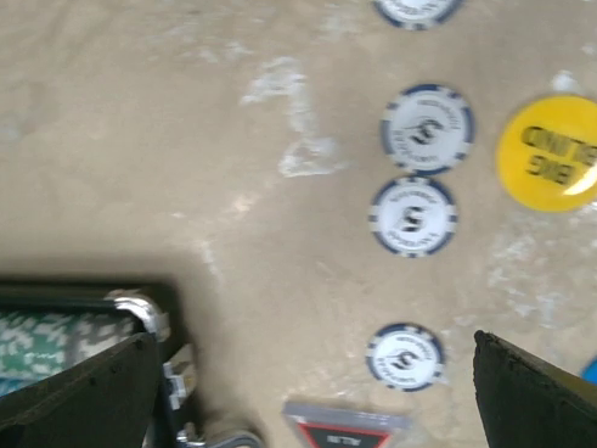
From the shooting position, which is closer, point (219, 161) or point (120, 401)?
point (120, 401)

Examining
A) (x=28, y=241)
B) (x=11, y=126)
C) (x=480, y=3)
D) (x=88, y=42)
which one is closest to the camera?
(x=480, y=3)

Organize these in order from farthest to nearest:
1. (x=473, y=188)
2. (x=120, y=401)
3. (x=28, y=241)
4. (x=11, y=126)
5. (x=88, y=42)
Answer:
(x=28, y=241)
(x=11, y=126)
(x=88, y=42)
(x=473, y=188)
(x=120, y=401)

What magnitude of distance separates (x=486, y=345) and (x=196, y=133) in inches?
7.24

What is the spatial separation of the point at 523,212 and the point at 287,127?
0.381 ft

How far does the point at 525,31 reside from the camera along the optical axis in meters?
0.216

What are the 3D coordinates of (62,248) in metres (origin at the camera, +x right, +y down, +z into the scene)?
(-0.137, 0.015, 0.310)

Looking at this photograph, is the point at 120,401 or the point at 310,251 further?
the point at 310,251

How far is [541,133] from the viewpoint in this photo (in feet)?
0.735

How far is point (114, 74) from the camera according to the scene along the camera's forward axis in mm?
269

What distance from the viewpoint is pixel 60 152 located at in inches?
11.46

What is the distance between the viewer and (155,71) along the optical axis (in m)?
0.263

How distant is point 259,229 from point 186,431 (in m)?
0.120

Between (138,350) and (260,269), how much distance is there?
0.154m

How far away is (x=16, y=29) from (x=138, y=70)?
0.225 ft

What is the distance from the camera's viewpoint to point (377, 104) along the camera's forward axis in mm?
240

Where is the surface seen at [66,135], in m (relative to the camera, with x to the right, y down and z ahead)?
(-0.123, -0.046, 0.287)

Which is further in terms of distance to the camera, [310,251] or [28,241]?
[28,241]

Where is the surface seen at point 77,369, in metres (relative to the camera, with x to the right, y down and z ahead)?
(-0.046, 0.030, 0.109)

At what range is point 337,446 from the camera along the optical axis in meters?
0.299

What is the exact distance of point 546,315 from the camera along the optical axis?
24.8 cm

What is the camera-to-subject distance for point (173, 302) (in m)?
0.300
